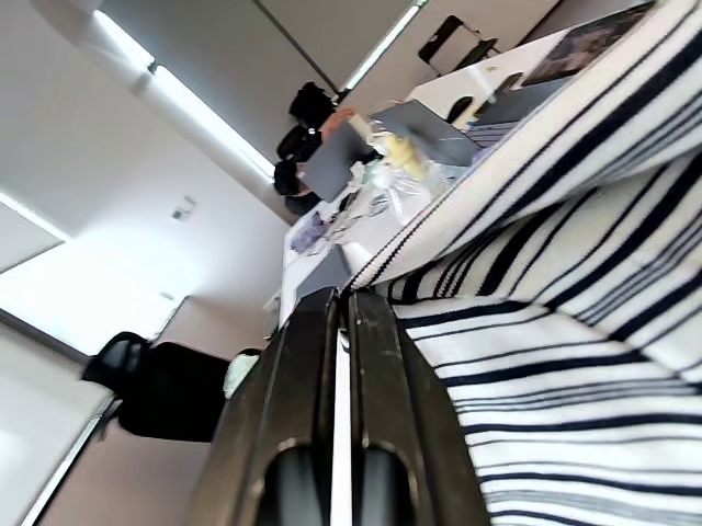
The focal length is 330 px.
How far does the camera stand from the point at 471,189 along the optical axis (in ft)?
0.27

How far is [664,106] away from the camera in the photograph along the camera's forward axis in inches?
3.50

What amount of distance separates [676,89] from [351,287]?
10.3cm

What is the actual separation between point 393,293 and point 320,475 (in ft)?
0.18

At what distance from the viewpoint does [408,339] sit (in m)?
0.07

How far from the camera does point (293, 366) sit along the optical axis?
6.3 centimetres

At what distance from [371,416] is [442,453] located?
12 millimetres

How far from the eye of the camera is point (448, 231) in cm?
8.6

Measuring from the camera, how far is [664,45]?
8.7 cm

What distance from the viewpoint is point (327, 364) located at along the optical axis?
0.209 feet

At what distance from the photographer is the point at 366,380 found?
60 millimetres

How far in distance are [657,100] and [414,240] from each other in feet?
0.25

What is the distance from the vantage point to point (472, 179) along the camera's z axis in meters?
0.08

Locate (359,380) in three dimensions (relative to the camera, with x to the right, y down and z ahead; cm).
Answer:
(0.1, 1.8, 6.1)

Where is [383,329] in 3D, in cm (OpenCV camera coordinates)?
(0.6, 1.0, 7.2)

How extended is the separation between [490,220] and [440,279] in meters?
0.03

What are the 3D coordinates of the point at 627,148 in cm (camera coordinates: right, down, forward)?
(7.5, -3.6, 9.1)
